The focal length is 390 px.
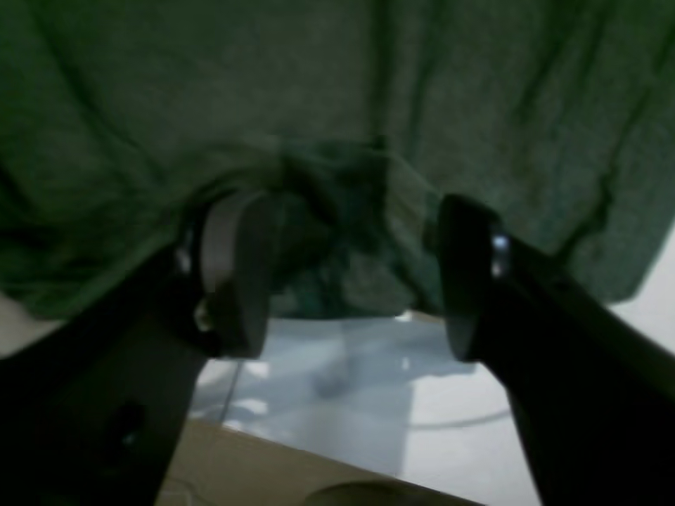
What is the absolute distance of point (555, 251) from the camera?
15.6cm

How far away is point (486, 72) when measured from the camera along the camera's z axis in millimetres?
132

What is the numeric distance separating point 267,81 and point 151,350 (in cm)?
10.4

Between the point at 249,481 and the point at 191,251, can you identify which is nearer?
the point at 191,251

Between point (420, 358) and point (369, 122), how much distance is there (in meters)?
0.111

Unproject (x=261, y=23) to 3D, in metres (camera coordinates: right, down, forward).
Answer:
(-0.026, -0.078, 0.132)

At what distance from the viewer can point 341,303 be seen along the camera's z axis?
0.562 feet

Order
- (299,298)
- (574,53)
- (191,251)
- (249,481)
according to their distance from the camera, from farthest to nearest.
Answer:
(249,481), (299,298), (574,53), (191,251)

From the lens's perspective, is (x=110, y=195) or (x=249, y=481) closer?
(x=110, y=195)

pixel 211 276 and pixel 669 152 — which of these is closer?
pixel 211 276

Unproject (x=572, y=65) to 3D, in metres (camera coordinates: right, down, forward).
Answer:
(0.080, -0.064, 0.128)

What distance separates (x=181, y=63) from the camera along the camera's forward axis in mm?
139

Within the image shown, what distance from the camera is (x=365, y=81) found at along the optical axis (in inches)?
5.38

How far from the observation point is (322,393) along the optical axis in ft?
0.647

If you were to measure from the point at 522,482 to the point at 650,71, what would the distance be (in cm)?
21.2

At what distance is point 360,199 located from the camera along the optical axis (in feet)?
0.443

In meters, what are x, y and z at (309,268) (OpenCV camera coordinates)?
(-0.011, 0.006, 0.162)

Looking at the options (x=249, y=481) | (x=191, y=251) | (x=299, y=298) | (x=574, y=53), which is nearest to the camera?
(x=191, y=251)

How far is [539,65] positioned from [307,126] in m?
0.083

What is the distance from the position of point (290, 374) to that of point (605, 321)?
0.510 ft

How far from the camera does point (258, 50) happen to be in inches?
5.34

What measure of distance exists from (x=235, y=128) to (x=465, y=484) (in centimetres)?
22.4

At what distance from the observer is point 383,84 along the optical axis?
0.136 metres
